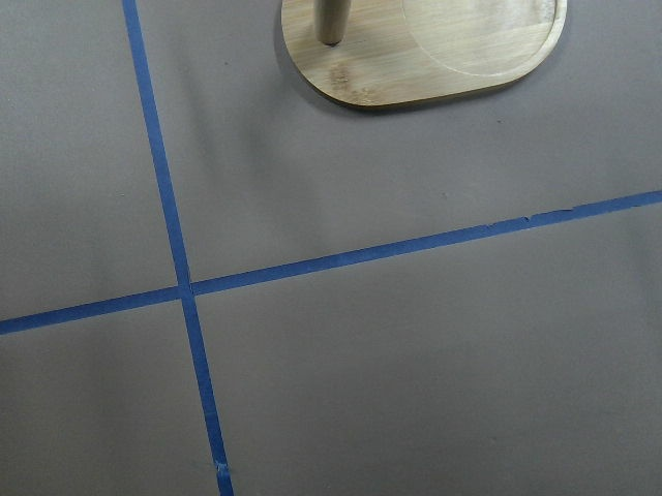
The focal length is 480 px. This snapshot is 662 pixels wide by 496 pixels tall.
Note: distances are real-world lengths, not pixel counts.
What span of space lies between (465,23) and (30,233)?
36.3 cm

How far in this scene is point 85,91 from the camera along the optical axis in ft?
1.172

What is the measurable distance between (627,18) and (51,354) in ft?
1.692

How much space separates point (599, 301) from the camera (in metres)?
0.377

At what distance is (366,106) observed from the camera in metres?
0.365

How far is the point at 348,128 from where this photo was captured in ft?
1.207

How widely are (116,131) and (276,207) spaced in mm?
131

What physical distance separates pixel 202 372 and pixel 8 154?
215mm

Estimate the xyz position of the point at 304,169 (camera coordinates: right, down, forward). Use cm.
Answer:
(-2.0, -6.2, 36.5)

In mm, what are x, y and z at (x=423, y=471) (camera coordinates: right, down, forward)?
(70, 169, 367)

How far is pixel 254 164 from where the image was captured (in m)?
0.363

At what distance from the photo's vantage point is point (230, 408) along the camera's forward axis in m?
0.360

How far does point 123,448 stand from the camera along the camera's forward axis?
1.164 ft

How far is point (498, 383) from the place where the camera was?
372 millimetres

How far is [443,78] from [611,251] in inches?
7.48

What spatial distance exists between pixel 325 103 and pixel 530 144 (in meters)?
0.163

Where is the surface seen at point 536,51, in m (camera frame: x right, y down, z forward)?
(0.158, -0.155, 0.371)

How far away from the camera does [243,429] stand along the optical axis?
360 millimetres
